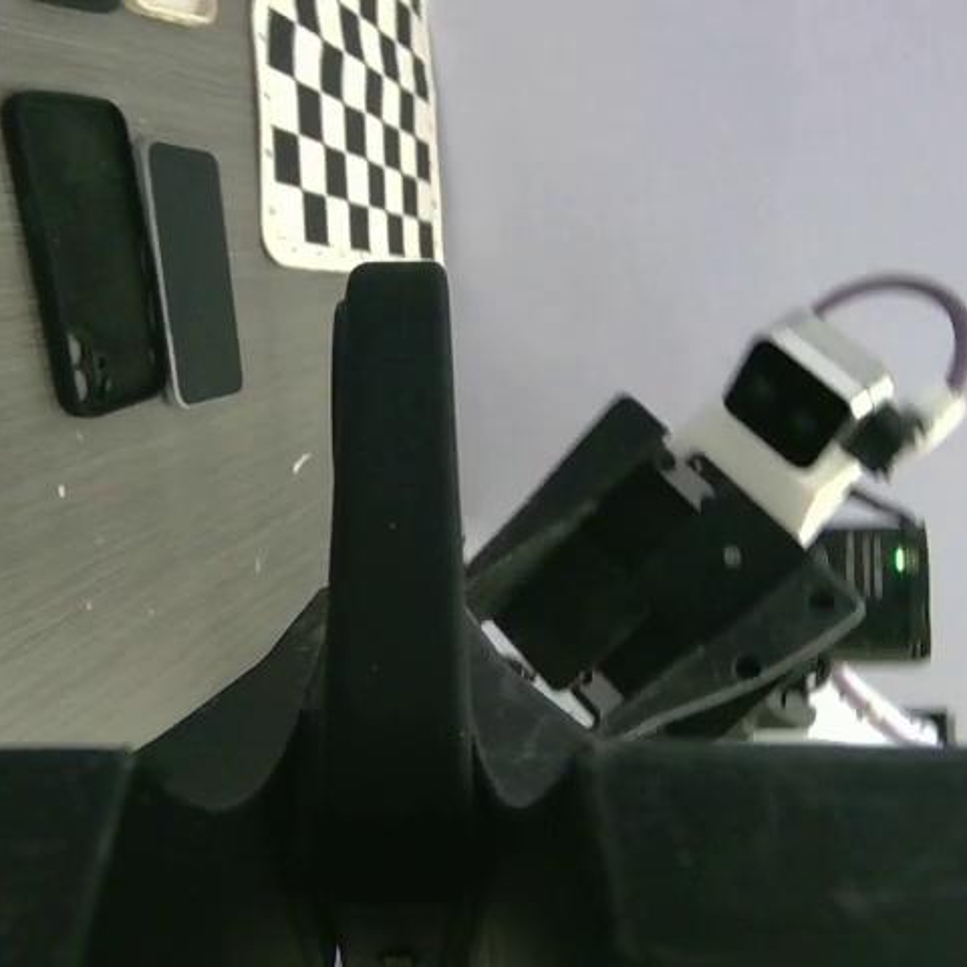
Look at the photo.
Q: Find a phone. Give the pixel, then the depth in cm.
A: (198, 279), 51 cm
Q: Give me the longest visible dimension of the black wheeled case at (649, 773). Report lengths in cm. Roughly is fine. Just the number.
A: No black wheeled case visible.
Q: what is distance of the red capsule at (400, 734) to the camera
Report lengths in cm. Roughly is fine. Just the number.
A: Not in view.
